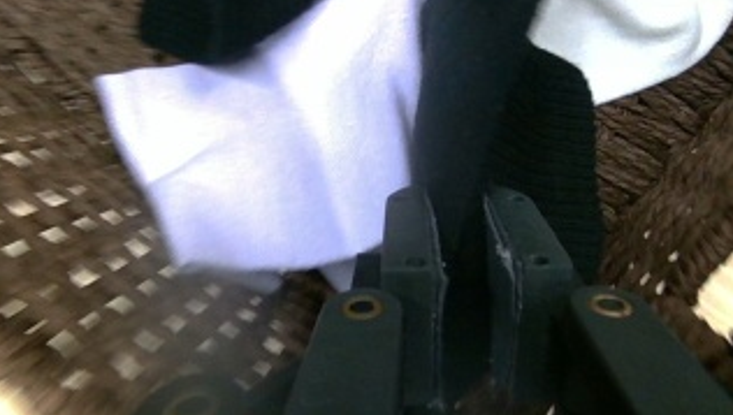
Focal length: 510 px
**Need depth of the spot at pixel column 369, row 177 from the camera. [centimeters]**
about 14.5 cm

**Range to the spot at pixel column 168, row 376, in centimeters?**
about 12.9 cm

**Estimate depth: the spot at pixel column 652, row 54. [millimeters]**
about 167 mm

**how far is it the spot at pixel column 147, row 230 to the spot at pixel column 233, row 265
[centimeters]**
about 3.1 cm

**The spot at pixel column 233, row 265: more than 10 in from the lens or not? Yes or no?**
no

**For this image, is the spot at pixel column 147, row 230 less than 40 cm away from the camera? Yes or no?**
yes

